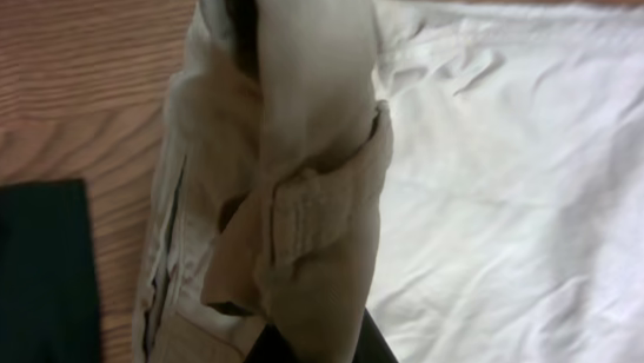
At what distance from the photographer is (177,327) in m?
0.24

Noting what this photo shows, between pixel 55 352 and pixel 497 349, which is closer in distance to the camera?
pixel 55 352

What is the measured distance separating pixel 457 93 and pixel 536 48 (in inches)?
2.53

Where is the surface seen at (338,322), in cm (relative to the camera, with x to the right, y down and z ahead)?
(0.3, 2.7, 7.4)

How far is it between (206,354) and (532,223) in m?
0.24

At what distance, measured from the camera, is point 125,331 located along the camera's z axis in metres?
0.24

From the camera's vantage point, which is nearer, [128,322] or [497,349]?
[128,322]

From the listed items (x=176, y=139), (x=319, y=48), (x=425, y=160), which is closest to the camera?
(x=319, y=48)

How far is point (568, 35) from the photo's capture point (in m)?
0.26

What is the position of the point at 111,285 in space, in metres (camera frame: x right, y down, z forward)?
(-0.134, 0.066, 0.241)

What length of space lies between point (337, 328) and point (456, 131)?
0.21 meters

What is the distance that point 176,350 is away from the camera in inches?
9.67

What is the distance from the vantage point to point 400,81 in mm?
246

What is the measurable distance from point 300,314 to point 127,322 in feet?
0.71

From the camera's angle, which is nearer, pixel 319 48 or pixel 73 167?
pixel 319 48

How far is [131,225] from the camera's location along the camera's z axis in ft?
0.79

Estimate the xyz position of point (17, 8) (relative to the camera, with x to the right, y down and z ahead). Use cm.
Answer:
(-17.9, -10.2, 22.1)

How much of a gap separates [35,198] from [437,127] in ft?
0.84

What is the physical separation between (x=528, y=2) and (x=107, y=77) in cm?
27.4

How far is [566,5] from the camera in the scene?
254 mm

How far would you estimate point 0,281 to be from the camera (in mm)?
226

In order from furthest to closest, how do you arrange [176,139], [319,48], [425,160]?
[425,160] → [176,139] → [319,48]

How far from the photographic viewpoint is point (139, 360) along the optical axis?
243mm
